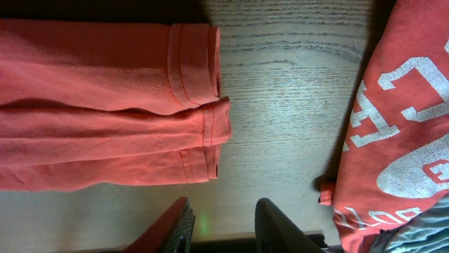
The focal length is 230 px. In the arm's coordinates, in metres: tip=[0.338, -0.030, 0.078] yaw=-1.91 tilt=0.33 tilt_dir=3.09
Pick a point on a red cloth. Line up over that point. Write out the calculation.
Red cloth: at (108, 84)
Going straight down, the gripper lands at: (213, 116)
Error right in the picture ≈ -0.051 m
Error up in the picture ≈ 0.030 m
Picture right, in the arm's axes = (cos(yaw), sin(yaw)) = (cos(-1.91), sin(-1.91)) = (-0.333, -0.943)
Picture up, in the arm's axes = (-sin(yaw), cos(yaw)) = (0.943, -0.333)
Move = error right × picture right + error up × picture up = -0.051 × (-0.333, -0.943) + 0.030 × (0.943, -0.333) = (0.045, 0.038) m
New position = tip + move = (0.338, -0.030) + (0.045, 0.038) = (0.383, 0.008) m
Length of the move = √(0.045² + 0.038²) = 0.059 m
Lined up to begin with (within 0.02 m)? 0.059 ≥ 0.02, so no
